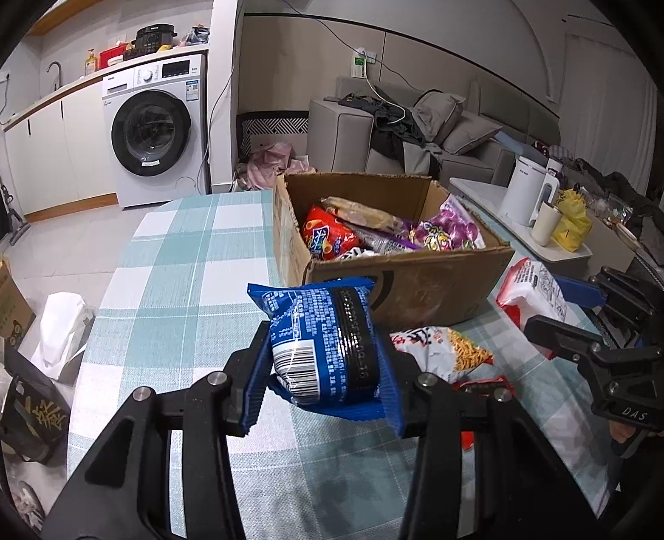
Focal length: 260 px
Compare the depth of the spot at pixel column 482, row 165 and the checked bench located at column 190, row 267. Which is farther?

The spot at pixel column 482, row 165

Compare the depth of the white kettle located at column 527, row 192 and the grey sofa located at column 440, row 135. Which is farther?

The grey sofa

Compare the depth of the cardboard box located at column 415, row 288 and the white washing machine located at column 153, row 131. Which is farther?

The white washing machine

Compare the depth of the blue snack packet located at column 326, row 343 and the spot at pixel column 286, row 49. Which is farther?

The spot at pixel column 286, row 49

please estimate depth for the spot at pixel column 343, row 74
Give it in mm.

1504 millimeters

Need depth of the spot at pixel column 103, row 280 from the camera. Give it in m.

0.78 meters

